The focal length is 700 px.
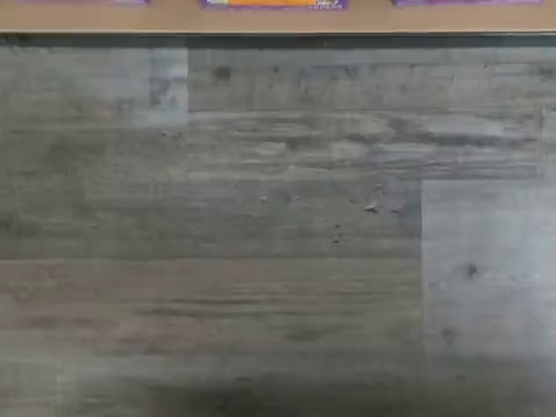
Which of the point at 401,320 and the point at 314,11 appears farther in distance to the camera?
the point at 401,320

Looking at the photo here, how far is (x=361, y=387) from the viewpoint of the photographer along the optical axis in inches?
28.71

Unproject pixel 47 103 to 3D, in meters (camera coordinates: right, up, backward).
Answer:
(-0.247, 0.112, -0.762)

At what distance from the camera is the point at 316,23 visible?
686mm

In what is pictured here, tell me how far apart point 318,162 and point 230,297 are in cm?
17.1

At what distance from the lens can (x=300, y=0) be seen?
2.143 ft

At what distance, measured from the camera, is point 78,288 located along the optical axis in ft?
2.457

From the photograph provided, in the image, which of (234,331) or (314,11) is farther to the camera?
(234,331)

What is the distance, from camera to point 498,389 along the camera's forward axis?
72.3 cm

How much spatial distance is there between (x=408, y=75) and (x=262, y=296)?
281mm

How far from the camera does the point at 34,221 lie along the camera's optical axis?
755mm

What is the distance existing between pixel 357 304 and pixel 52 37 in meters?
0.433

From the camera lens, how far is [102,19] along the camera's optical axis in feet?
2.276

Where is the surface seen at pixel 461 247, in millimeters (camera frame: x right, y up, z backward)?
(192, -41, -732)

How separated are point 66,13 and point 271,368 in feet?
1.347

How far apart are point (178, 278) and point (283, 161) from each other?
167 millimetres

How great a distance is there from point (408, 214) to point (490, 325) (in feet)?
0.467

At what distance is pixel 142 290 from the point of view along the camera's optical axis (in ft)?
2.446

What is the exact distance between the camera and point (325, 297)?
2.415 feet

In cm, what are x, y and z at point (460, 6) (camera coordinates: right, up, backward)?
(17.4, 19.3, -67.7)
